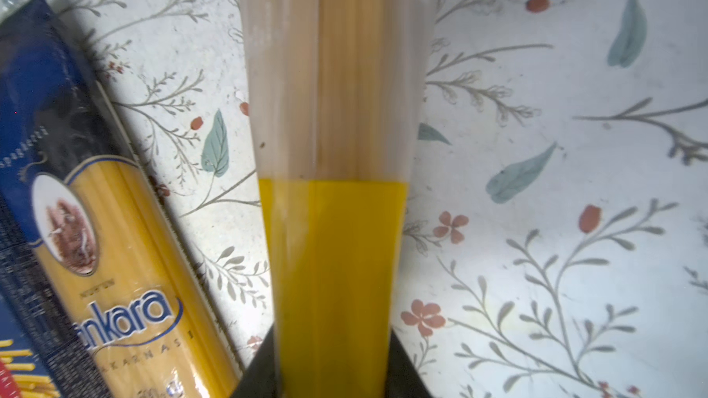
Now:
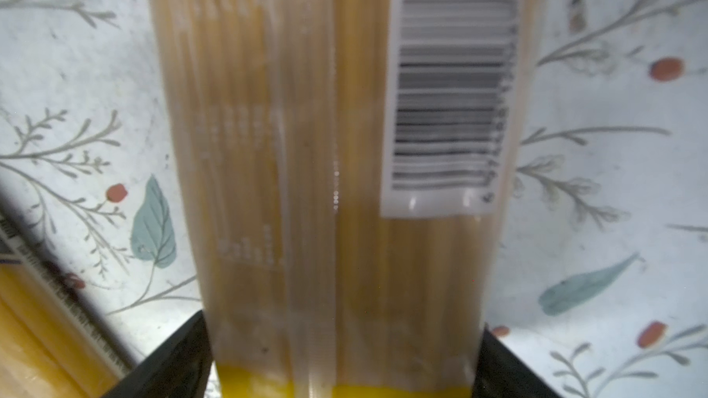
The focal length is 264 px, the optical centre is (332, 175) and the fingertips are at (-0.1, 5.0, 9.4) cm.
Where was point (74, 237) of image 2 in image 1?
[168, 157]
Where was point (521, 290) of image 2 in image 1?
[471, 181]
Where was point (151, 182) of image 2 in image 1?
[217, 114]
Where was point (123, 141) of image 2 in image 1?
[204, 88]
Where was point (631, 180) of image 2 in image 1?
[534, 83]
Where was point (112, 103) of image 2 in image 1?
[200, 65]
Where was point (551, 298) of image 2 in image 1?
[496, 186]
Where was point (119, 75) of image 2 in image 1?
[206, 48]
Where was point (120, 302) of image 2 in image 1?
[190, 206]
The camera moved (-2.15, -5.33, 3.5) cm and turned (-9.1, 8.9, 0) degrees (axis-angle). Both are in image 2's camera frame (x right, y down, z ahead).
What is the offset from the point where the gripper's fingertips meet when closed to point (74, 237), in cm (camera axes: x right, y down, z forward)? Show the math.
In image 1: (168, 157)
Lens distortion: small
Without the rotation = (168, 157) rotated by (9.1, -8.9, 0) degrees = (99, 109)
Parallax in y = 109 - 237 = -128 px
Pixels from centre = 109 - 175 = -66 px
Depth = (focal length * move down - pixels from centre * move ahead) / parallax = (264 * (-5.33) - (-66) * 3.5) / (-128) = (-1407.12 - (-231)) / (-128) = -1176.12 / (-128) = 9.2 cm
Right of the camera = (x - centre x) * depth / focal length = (74 - 332) * 9.2 / 264 = -9.0 cm
Down from the camera = (y - centre y) * depth / focal length = (237 - 175) * 9.2 / 264 = 2.2 cm
Offset = (right, down, depth) - fingertips = (-9.0, 2.2, 9.2) - (-0.1, 5.0, 9.4) = (-8.9, -2.8, -0.2) cm
Is that point where the fingertips would close? no
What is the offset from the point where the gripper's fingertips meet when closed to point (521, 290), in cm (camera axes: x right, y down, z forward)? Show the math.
In image 1: (471, 181)
Lens distortion: small
Without the rotation = (471, 181) rotated by (9.1, -8.9, 0) degrees = (423, 140)
Parallax in y = 140 - 290 = -150 px
Pixels from centre = 140 - 175 = -35 px
Depth = (focal length * move down - pixels from centre * move ahead) / parallax = (264 * (-5.33) - (-35) * 3.5) / (-150) = (-1407.12 - (-122.5)) / (-150) = -1284.62 / (-150) = 8.6 cm
Right of the camera ≈ 6.2 cm
Down from the camera ≈ 3.6 cm
Offset = (right, down, depth) - fingertips = (6.2, 3.6, 8.6) - (-0.1, 5.0, 9.4) = (6.3, -1.4, -0.8) cm
Is that point where the fingertips would close? no
